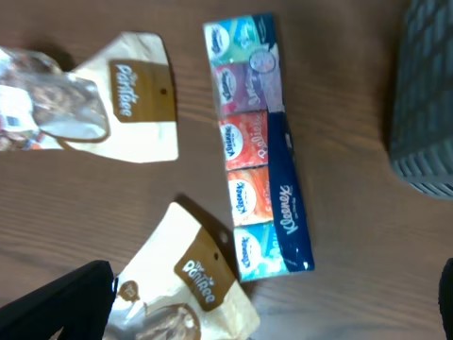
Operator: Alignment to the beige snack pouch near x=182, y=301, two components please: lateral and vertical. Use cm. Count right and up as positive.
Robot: (-7.8, -18.7)
